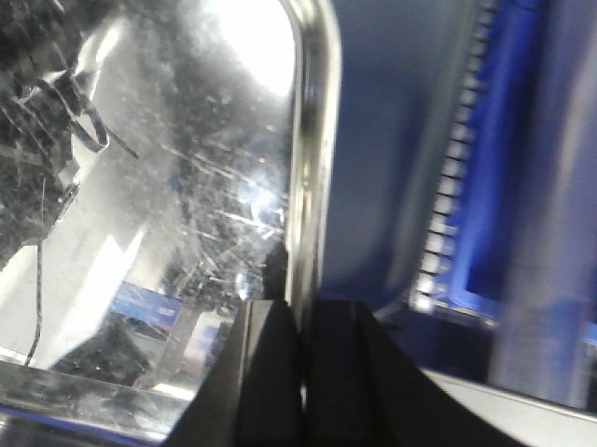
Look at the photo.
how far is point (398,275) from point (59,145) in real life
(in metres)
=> Approx. 0.177 m
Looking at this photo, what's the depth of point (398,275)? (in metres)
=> Approx. 0.254 m
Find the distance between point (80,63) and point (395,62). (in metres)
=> Approx. 0.153 m
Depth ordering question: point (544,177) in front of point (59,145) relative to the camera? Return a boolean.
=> False
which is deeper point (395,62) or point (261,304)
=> Point (395,62)
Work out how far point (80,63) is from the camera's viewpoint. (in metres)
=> Approx. 0.166 m
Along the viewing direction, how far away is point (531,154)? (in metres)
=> Approx. 0.243 m
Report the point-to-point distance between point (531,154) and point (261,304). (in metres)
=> Approx. 0.193 m
